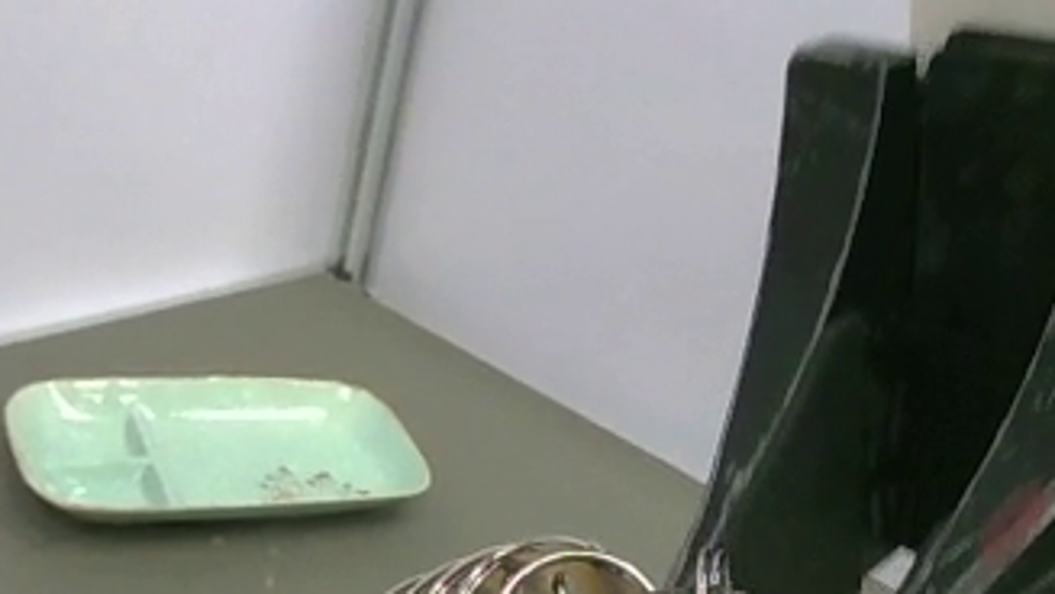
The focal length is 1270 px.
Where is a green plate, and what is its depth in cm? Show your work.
Position in the image: (127, 450)
Edges: (11, 448), (414, 448)
Apparent size = 414 - 11 = 403 px
True size ≈ 21.9 cm
Distance = focal length × true size / apparent size = 1270 × 21.9 / 403 = 69.0 cm
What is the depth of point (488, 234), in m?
1.000
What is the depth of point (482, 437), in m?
0.859
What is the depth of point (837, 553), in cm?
23.3
